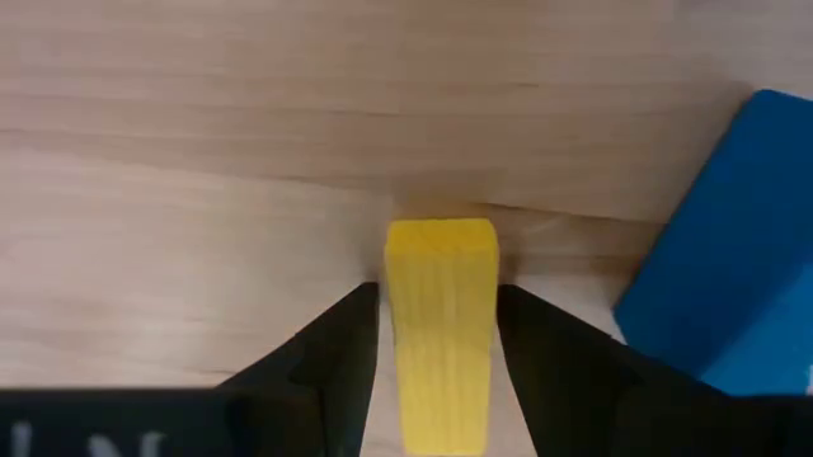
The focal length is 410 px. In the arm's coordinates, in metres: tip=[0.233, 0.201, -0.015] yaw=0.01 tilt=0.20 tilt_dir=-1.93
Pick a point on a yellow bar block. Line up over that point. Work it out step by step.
Yellow bar block: pixel (440, 333)
Where the gripper would land: (447, 300)
Gap right in the image ≈ -0.002 m
Gap up in the image ≈ 0.002 m
Image right, in the arm's axes = (cos(yaw), sin(yaw)) = (cos(0.01), sin(0.01)) = (1.000, 0.010)
Image up, in the arm's axes = (-sin(yaw), cos(yaw)) = (-0.010, 1.000)
Move = gap right · image right + gap up · image up = -0.002 · (1.000, 0.010) + 0.002 · (-0.010, 1.000) = (-0.002, 0.002) m
New position = tip + move = (0.233, 0.201) + (-0.002, 0.002) = (0.231, 0.203) m
Length of the move = √((-0.002)² + 0.002²) = 0.003 m
Lined up before moving (within 0.02 m)? 0.003 < 0.02, so yes
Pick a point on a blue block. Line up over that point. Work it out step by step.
Blue block: pixel (729, 274)
Where the gripper would land: (447, 300)
Gap right in the image ≈ 0.052 m
Gap up in the image ≈ 0.024 m
Image right, in the arm's axes = (cos(yaw), sin(yaw)) = (cos(0.01), sin(0.01)) = (1.000, 0.010)
Image up, in the arm's axes = (-sin(yaw), cos(yaw)) = (-0.010, 1.000)
Move = gap right · image right + gap up · image up = 0.052 · (1.000, 0.010) + 0.024 · (-0.010, 1.000) = (0.052, 0.025) m
New position = tip + move = (0.233, 0.201) + (0.052, 0.025) = (0.285, 0.226) m
Length of the move = √(0.052² + 0.025²) = 0.058 m
Lined up before moving (within 0.02 m)? 0.058 ≥ 0.02, so no
